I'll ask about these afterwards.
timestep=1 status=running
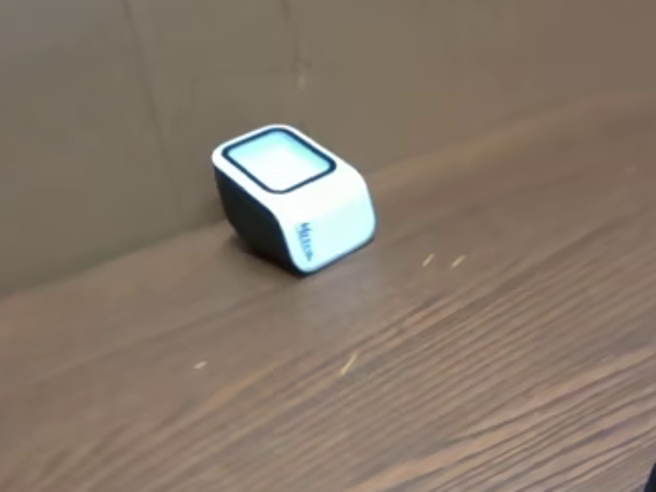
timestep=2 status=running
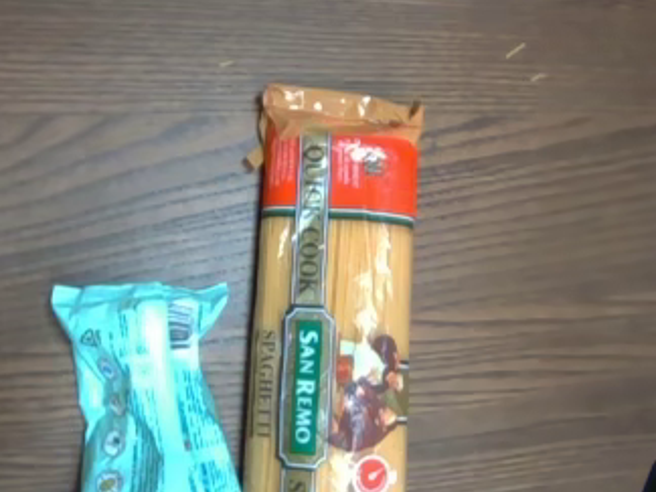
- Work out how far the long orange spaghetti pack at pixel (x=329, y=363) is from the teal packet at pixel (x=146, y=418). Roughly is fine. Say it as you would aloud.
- four inches
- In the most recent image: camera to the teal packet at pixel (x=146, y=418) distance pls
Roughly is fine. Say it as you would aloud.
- twelve inches
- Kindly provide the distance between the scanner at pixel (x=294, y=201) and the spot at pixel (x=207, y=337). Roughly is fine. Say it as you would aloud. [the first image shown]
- five inches
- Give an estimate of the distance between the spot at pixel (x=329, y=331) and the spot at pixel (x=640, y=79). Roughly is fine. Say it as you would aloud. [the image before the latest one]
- twenty-four inches
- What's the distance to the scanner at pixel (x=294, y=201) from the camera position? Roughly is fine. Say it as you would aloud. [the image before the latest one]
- twenty inches
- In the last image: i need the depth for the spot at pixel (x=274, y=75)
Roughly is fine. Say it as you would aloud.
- fifteen inches
